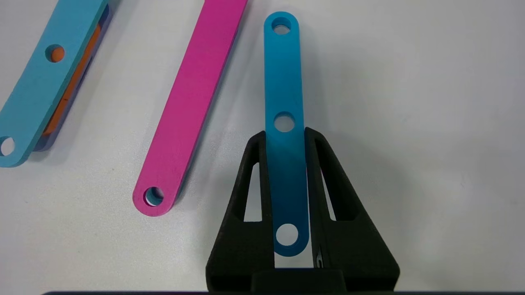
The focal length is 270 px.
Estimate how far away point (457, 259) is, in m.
0.140
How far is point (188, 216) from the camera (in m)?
0.138
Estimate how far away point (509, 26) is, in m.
0.151
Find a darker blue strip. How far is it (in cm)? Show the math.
Location: (283, 82)
Opposite edges: (266, 135), (304, 133)
Size in the image = √((304 − 266)² + (135 − 133)²) = 38 px
Physical size ≈ 1.8 cm
Depth = focal length × physical size ÷ size in the image = 270 × 1.8 ÷ 38 = 12.8 cm
